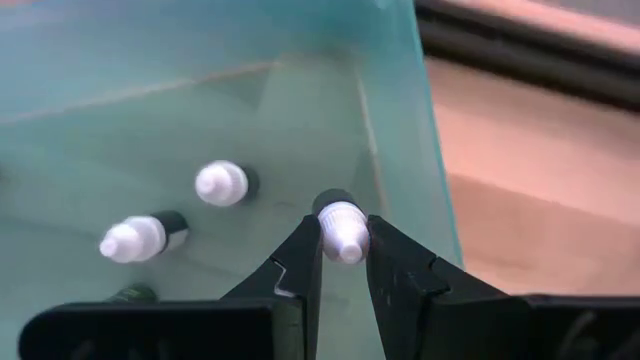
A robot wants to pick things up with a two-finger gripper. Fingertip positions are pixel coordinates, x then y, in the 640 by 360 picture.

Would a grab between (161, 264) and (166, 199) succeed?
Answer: Yes

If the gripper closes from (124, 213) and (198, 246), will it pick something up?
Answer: Yes

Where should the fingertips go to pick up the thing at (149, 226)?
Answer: [[148, 191], [174, 272]]

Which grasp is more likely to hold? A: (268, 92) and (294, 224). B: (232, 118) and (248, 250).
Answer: B

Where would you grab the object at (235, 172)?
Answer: [[234, 143], [240, 225]]

